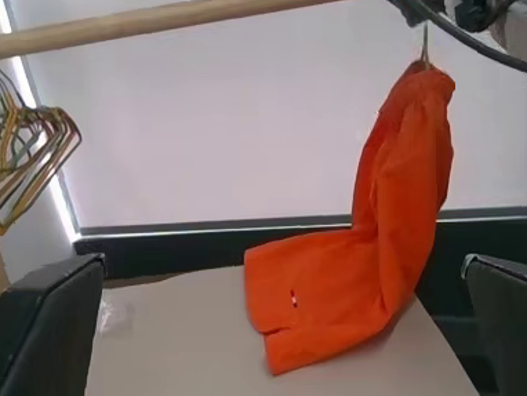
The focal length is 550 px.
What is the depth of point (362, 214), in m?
0.68
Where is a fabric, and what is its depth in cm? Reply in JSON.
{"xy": [324, 291], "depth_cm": 62.3}
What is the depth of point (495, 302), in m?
0.09
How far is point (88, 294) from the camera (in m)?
0.10
